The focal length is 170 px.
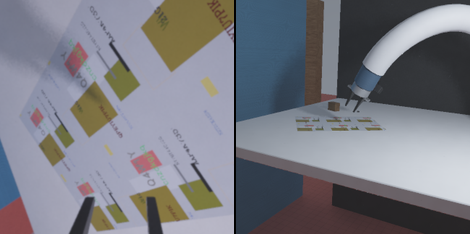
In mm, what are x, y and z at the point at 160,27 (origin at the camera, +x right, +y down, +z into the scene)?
(30, -61, 115)

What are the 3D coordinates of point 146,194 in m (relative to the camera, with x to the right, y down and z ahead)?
(0.031, 0.080, 0.174)

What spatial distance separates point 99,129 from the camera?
18.3cm

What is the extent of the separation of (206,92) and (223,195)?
0.270 feet

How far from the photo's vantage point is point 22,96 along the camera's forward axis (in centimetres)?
25.3

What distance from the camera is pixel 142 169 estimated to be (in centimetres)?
16.6

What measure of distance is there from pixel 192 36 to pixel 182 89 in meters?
0.034

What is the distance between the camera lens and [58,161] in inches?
10.07

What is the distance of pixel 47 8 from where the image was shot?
172mm

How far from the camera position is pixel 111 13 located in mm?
134

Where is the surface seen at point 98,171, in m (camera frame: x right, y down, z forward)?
(-0.021, 0.065, 0.208)

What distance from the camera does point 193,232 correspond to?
15.4 centimetres

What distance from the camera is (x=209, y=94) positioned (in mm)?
109

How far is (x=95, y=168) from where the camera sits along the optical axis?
0.210 meters
